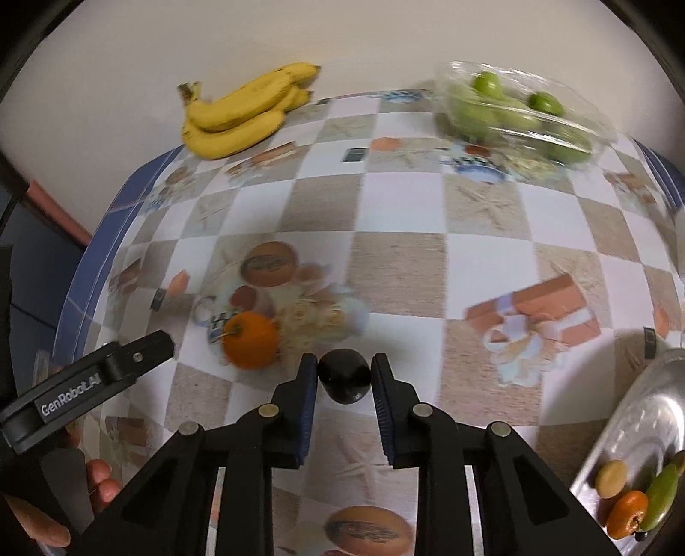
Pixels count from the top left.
The surface at (295, 217) lies at roughly 21.0 centimetres from the camera.
The surface at (217, 252) lies at roughly 22.0 centimetres from the camera.
The surface at (388, 96) lies at roughly 27.0 centimetres from the camera.
